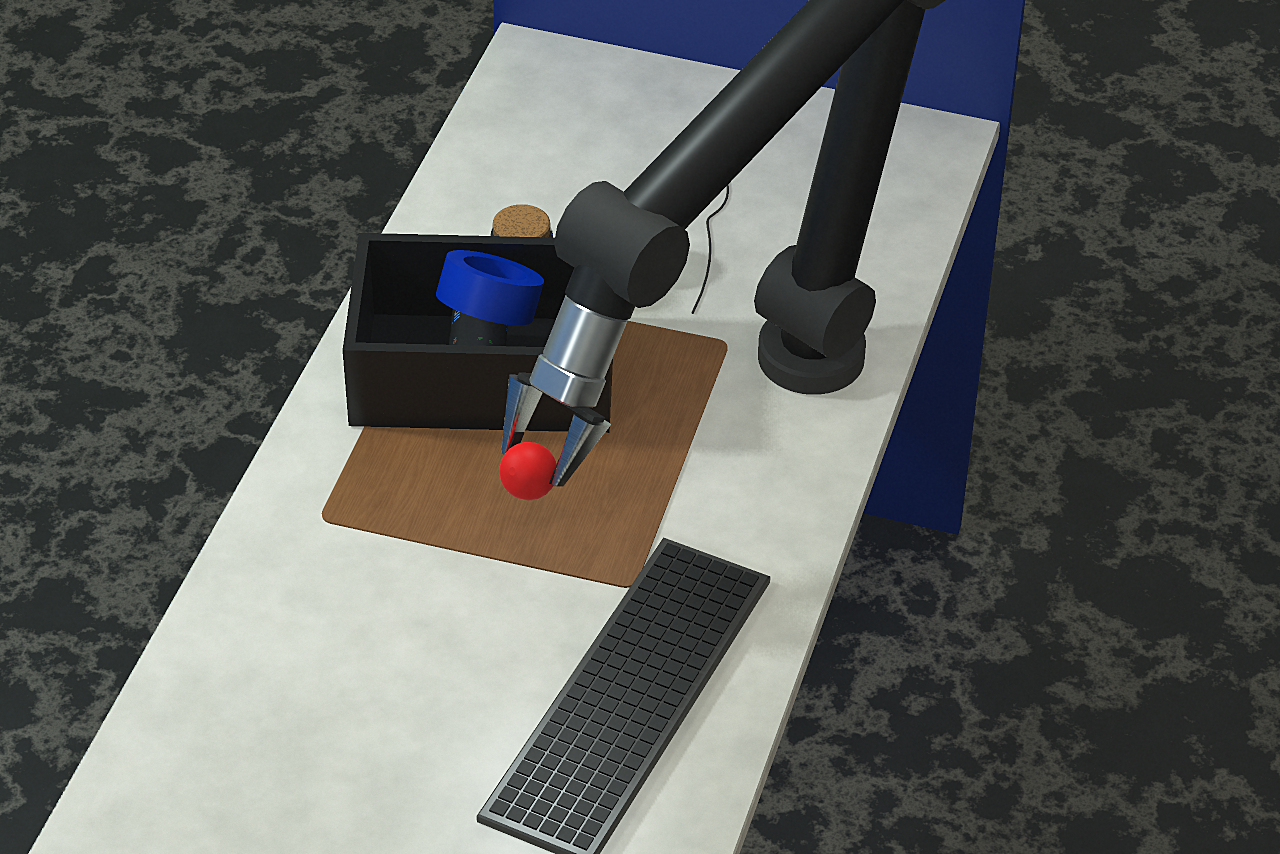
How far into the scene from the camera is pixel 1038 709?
4213 mm

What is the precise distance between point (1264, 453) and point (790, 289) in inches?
52.83

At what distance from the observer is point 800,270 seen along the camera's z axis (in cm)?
347.6

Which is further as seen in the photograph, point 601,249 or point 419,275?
point 419,275

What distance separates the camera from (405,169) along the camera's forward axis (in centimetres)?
502.3

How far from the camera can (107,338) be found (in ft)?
15.509

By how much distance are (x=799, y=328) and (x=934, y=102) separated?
1.841 ft

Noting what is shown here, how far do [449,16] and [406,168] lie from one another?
41.7 cm

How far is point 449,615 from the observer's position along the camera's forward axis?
3.298m

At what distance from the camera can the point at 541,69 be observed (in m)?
3.977

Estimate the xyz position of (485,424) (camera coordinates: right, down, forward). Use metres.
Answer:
(-0.177, -0.003, 3.492)

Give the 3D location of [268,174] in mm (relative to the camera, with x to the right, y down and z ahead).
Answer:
(-611, -415, 5011)

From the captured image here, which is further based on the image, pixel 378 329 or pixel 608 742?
pixel 378 329

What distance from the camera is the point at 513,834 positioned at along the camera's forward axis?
3.081 meters

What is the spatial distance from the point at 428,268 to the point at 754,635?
627 millimetres

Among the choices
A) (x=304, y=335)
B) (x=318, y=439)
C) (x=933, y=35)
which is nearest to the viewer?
(x=318, y=439)

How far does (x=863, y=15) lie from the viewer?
3.223 metres
